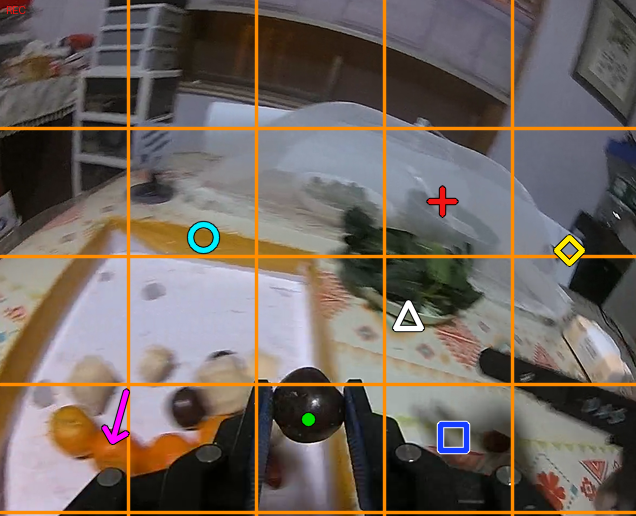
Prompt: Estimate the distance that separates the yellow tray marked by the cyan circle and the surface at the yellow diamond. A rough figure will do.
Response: Around 120 cm.

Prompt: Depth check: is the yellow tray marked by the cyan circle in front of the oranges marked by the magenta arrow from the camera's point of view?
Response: nope

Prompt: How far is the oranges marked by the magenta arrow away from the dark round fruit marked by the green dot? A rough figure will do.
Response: Estimated: 12 cm.

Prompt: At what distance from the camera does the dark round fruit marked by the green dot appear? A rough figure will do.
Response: Maybe 10 cm.

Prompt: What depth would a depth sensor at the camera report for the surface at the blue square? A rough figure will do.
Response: Depth: 25 cm.

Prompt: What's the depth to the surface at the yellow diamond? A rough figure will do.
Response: Approximately 95 cm.

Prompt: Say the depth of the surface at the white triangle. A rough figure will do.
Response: 36 cm or so.

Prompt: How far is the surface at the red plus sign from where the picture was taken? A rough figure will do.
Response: 58 cm, roughly.

